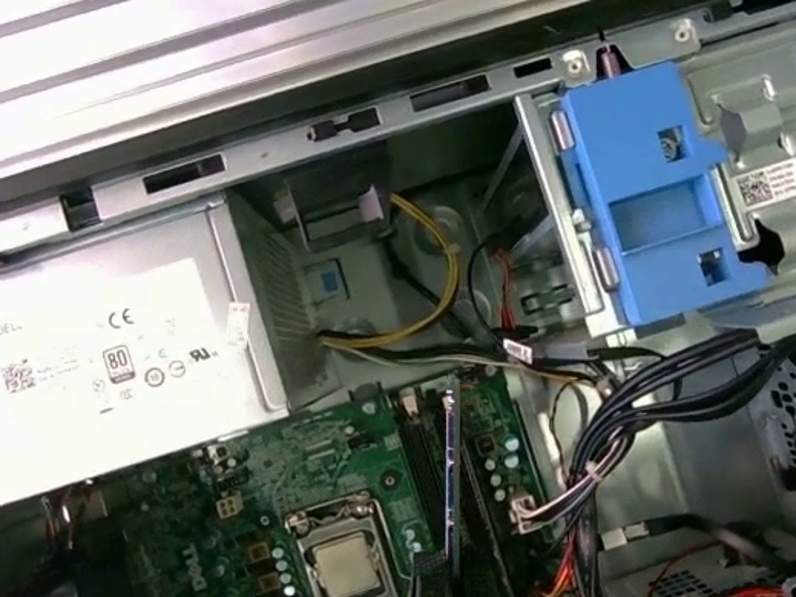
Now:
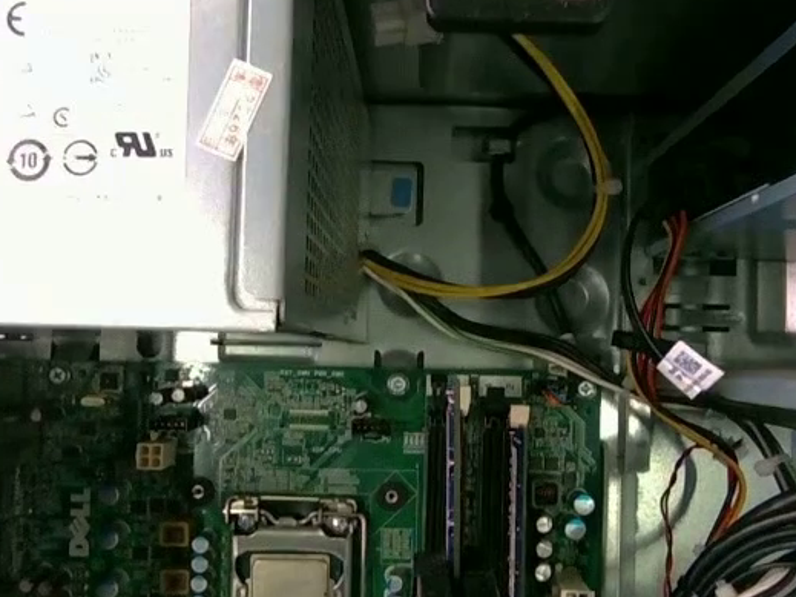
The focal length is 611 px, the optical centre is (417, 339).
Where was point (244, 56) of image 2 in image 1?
[234, 298]
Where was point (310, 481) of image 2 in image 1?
[334, 488]
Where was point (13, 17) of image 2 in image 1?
[125, 316]
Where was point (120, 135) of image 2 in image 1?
[191, 353]
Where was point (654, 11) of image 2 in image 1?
[434, 155]
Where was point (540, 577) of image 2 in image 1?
[499, 499]
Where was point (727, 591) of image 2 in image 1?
[591, 466]
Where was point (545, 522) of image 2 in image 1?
[490, 463]
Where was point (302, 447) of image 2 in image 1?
[322, 468]
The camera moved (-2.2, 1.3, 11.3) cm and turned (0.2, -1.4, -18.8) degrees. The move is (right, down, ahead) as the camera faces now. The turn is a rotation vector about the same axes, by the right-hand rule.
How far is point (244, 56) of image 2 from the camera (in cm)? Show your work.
Match in image 1: (234, 298)
Lens distortion: small
Without the rotation = (234, 298) rotated by (-0.2, 1.4, 18.8) degrees = (272, 246)
Disparity in y = 246 - 56 = 190 px
Pixels from centre = 246 - 339 = -93 px
Depth = (focal length * move down - pixels from centre * move ahead) / disparity = (611 * 1.3 - (-93) * 11.3) / 190 = (794.3 - (-1050.9)) / 190 = 1845.2 / 190 = 9.7 cm
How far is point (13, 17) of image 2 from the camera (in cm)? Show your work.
Match in image 1: (125, 316)
Lens distortion: small
Without the rotation = (125, 316) rotated by (-0.2, 1.4, 18.8) degrees = (165, 229)
Disparity in y = 229 - 17 = 212 px
Pixels from centre = 229 - 339 = -110 px
Depth = (focal length * move down - pixels from centre * move ahead) / disparity = (611 * 1.3 - (-110) * 11.3) / 212 = (794.3 - (-1243)) / 212 = 2037.3 / 212 = 9.6 cm
